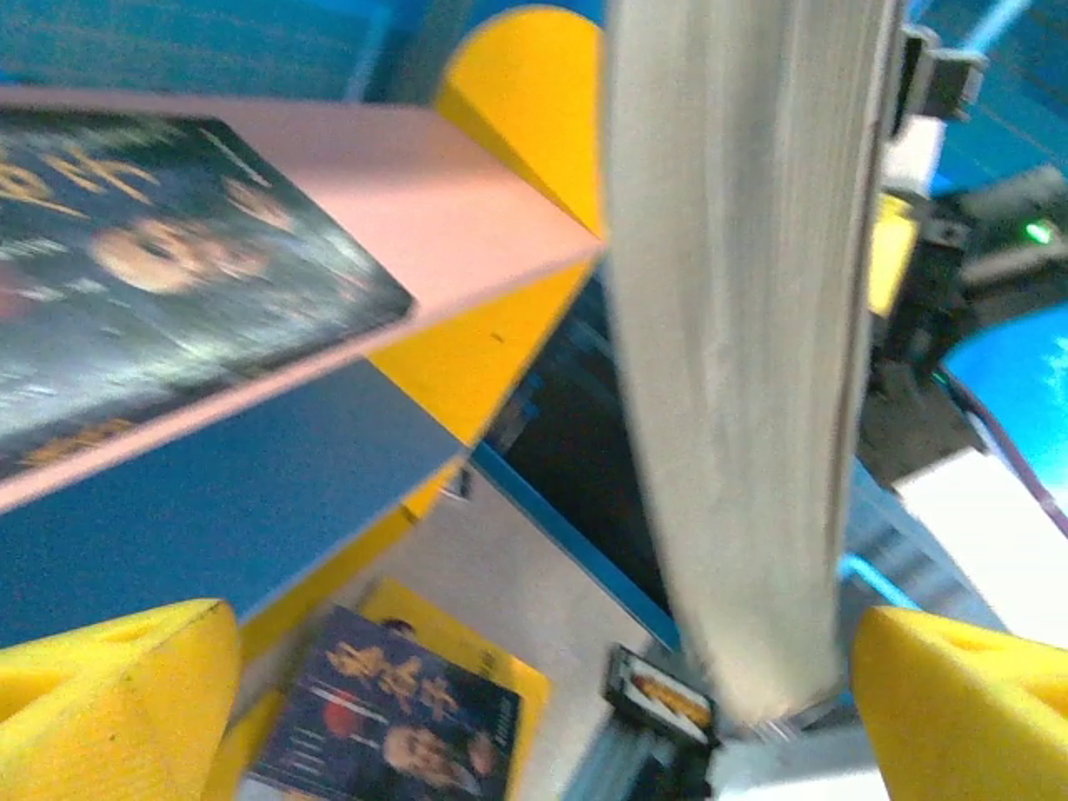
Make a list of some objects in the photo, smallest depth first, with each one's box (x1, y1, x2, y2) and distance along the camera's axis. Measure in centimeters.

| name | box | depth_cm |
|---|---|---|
| dark illustrated book | [0, 108, 412, 479] | 23.8 |
| dark illustrated book | [252, 607, 521, 801] | 55.4 |

